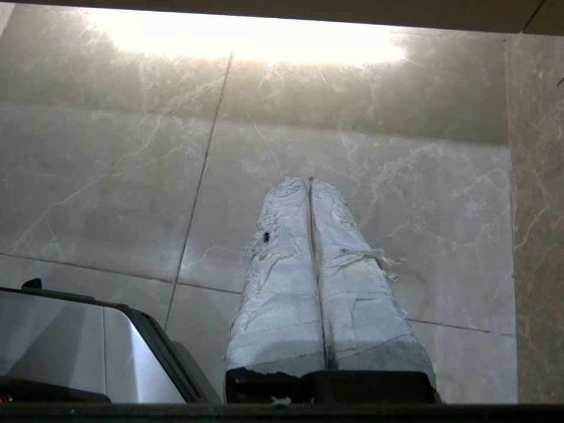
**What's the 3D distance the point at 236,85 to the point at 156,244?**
around 359 mm

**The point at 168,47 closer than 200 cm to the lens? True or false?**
true

